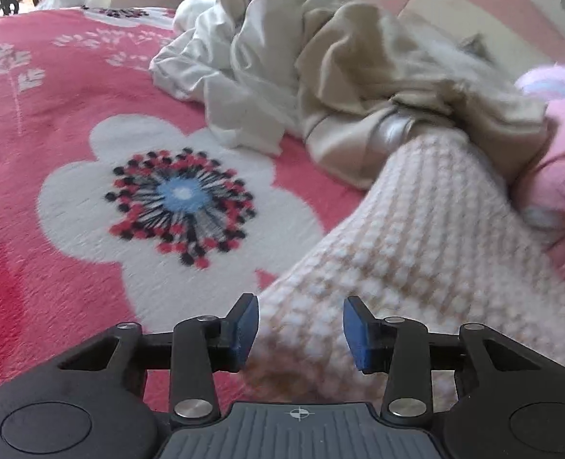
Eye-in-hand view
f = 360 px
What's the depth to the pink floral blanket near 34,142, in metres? The pink floral blanket near 34,142 sits about 0.249 m away.
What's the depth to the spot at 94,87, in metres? The spot at 94,87 sits about 0.334 m away.
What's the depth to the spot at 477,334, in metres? The spot at 477,334 sits about 0.086 m away.
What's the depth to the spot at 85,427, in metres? The spot at 85,427 sits about 0.052 m away.
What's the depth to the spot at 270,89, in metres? The spot at 270,89 sits about 0.418 m away.
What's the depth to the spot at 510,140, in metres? The spot at 510,140 sits about 0.429 m away.
